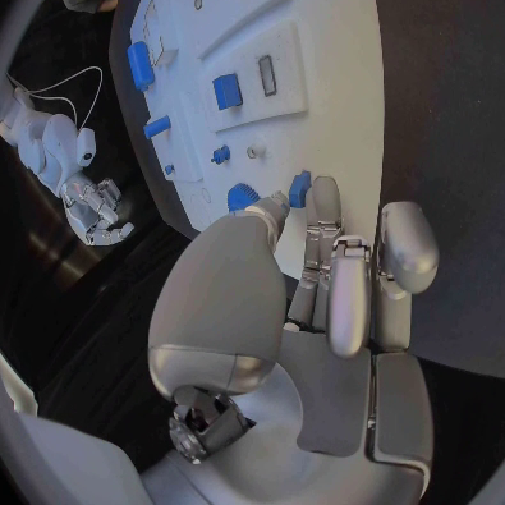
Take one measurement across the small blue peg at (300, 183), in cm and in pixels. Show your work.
Physical span ≈ 3.0 cm
Opposite edges: (293, 207), (305, 170)
Apparent span = √((305 - 293)² + (207 - 170)²) = 39 px
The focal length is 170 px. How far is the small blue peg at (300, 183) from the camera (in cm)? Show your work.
Distance = focal length · physical span / apparent span = 170 · 3.0 / 39 = 13.1 cm
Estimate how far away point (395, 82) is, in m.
0.08
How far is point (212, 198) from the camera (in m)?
0.26
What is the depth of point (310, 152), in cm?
13.2
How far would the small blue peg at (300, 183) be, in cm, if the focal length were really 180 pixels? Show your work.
Distance = focal length · physical span / apparent span = 180 · 3.0 / 39 = 13.8 cm
